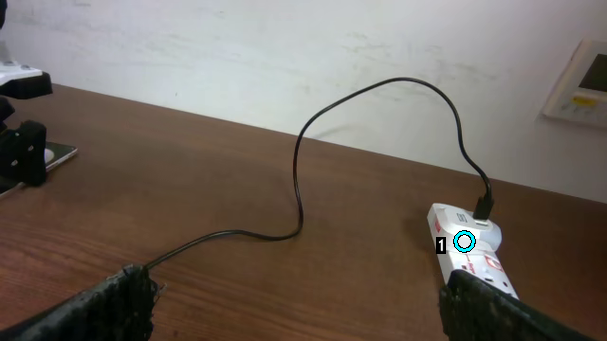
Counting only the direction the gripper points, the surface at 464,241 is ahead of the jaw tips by 20.8 cm.
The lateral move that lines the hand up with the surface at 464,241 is 18.2 cm to the right.
